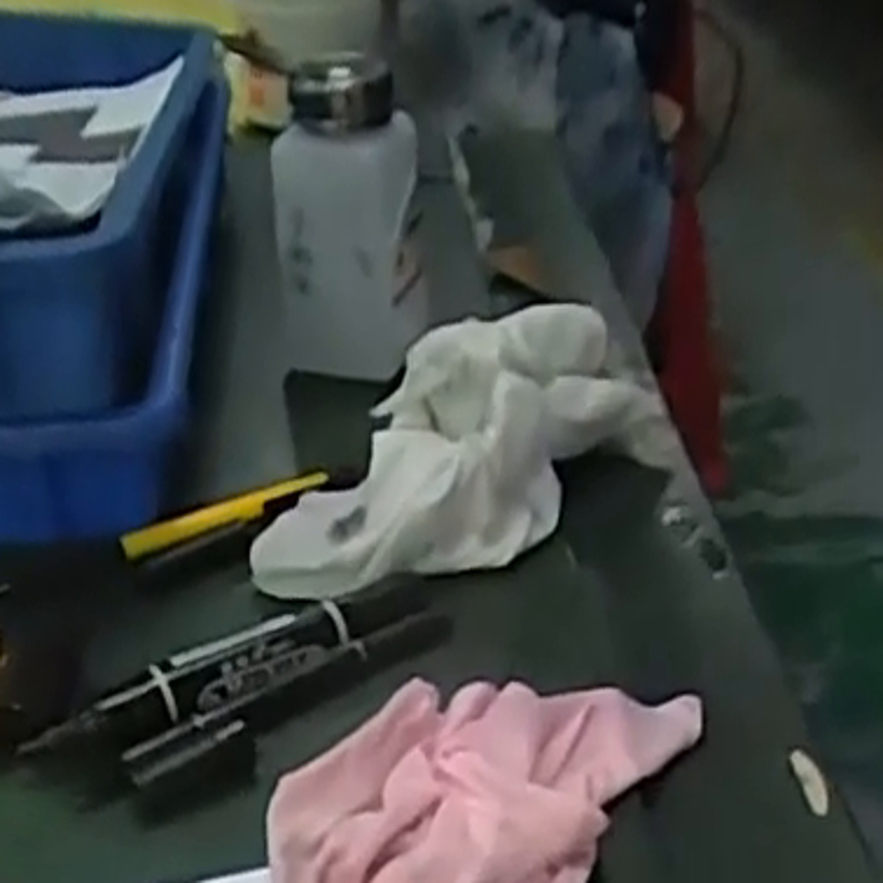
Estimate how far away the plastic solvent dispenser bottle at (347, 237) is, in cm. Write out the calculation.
Endpoints: (341, 53), (358, 380)
Physical span ≈ 13.1 cm
Apparent span = √((358 - 341)² + (380 - 53)²) = 327 px
Focal length ≈ 1410 px
Depth = focal length · physical span / apparent span = 1410 · 13.1 / 327 = 56.5 cm
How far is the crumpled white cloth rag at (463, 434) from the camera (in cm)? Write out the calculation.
Endpoints: (257, 589), (629, 378)
Physical span ≈ 15.5 cm
Apparent span = √((629 - 257)² + (589 - 378)²) = 428 px
Depth = focal length · physical span / apparent span = 1410 · 15.5 / 428 = 51.1 cm
